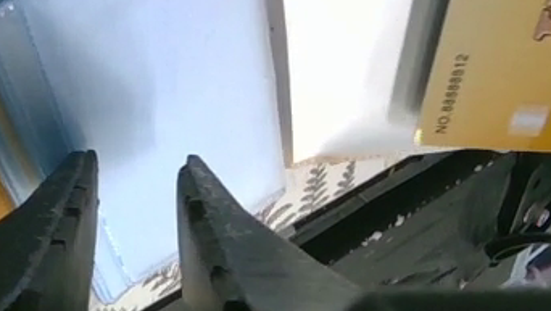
the depth at pixel (464, 239)?
a. 54.4 centimetres b. 36.9 centimetres
b
the depth at pixel (121, 60)?
a. 13.6 centimetres b. 23.4 centimetres
a
the depth at pixel (213, 37)?
a. 24.7 centimetres b. 15.0 centimetres
b
the depth at pixel (376, 44)?
a. 4.8 centimetres b. 9.3 centimetres c. 17.9 centimetres
c
